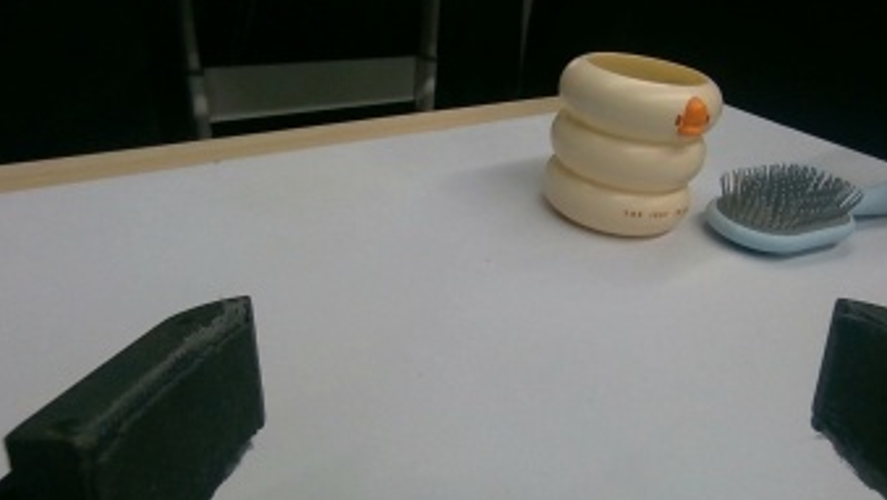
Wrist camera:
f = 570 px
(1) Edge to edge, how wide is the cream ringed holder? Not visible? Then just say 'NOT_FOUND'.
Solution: Approx. 9.5 centimetres.
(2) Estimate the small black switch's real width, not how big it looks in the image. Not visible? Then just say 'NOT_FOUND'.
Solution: NOT_FOUND
